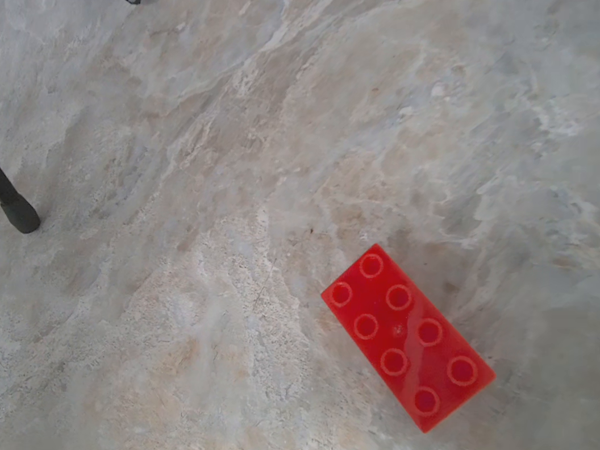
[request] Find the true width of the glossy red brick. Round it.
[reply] 3 cm
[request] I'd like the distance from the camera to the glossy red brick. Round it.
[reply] 14 cm
